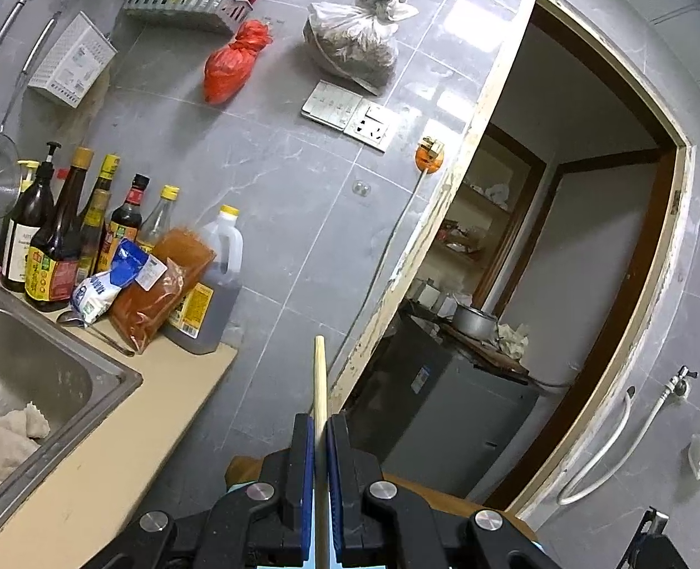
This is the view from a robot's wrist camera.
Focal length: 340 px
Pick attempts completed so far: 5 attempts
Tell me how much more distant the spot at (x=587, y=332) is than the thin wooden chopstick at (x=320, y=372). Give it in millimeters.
about 949 millimeters
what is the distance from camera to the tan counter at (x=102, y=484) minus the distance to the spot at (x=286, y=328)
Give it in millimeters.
about -433 millimeters
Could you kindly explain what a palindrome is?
A palindrome is a word or phrase that reads the same forwards and backwards, such as "level".
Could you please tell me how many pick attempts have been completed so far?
5 attempts
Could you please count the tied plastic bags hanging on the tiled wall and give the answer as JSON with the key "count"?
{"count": 2}
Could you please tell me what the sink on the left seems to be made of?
Metal, likely stainless steel
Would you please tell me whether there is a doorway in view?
Yes, there is.
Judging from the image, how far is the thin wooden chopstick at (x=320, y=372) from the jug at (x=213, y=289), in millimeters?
about 428 millimeters
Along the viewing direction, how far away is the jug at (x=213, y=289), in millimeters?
about 524 millimeters
